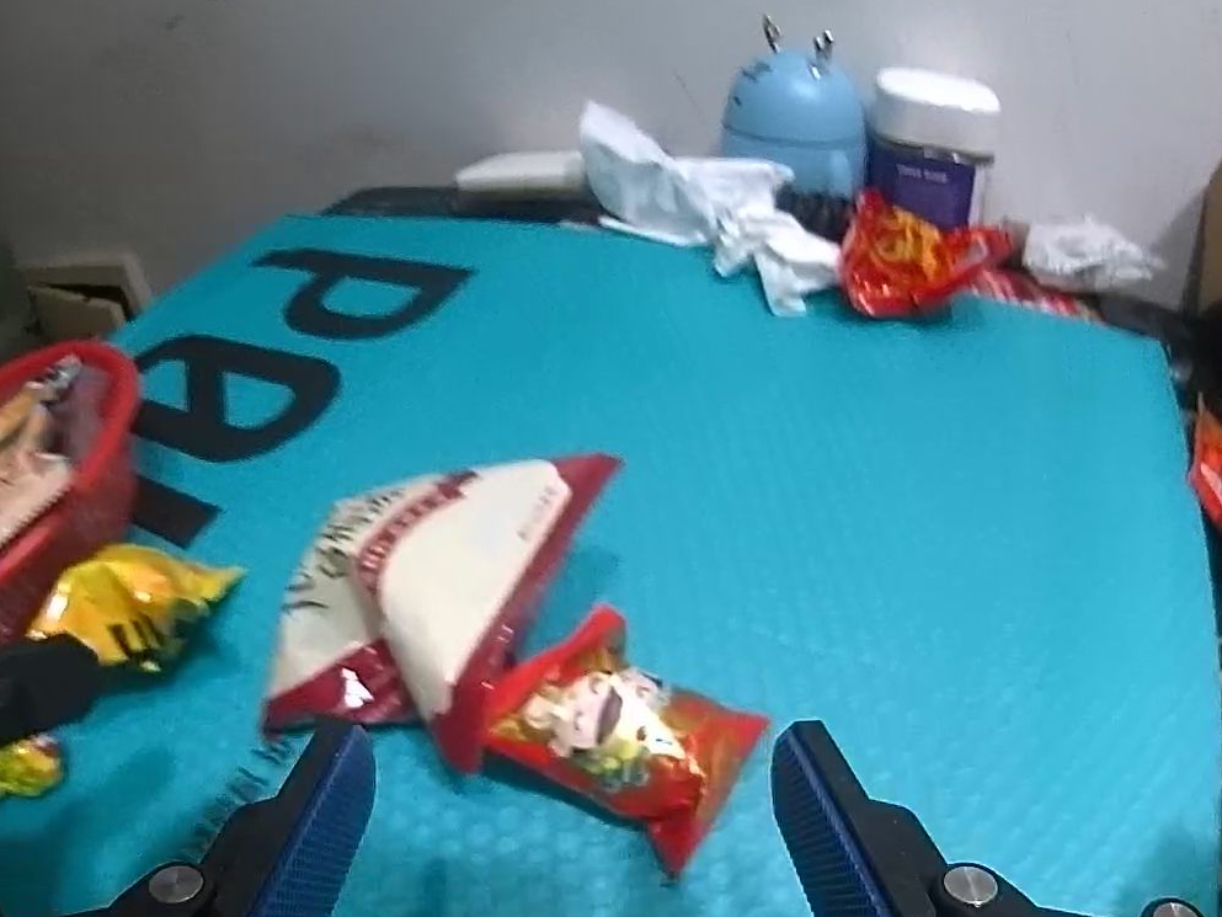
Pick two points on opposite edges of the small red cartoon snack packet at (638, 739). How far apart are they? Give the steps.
Physical span ≈ 5.9 cm
Endpoints: (524, 661), (724, 798)
Span in the image = √((724 - 524)² + (798 - 661)²) = 242 px
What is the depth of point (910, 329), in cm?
31.8
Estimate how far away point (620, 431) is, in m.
0.291
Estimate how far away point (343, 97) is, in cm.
52.3
